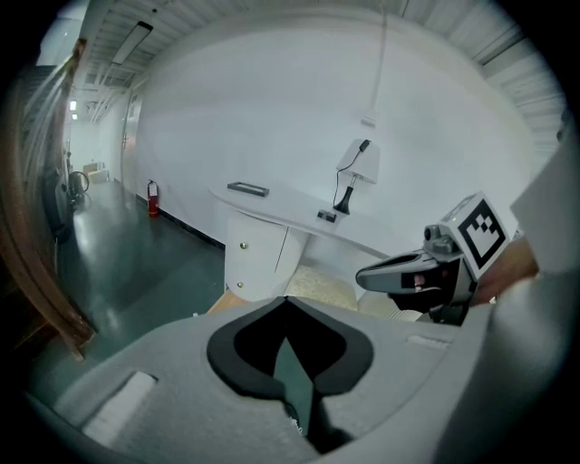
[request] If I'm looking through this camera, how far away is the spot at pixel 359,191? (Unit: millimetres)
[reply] 791 millimetres
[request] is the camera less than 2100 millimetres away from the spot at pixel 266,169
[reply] Yes
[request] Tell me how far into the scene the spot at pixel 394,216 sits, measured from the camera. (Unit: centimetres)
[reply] 76.7 centimetres
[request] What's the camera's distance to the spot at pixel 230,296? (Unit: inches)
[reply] 27.6 inches
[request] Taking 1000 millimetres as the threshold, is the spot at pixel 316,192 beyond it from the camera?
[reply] No
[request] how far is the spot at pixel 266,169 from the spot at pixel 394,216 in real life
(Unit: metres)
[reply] 0.929 metres
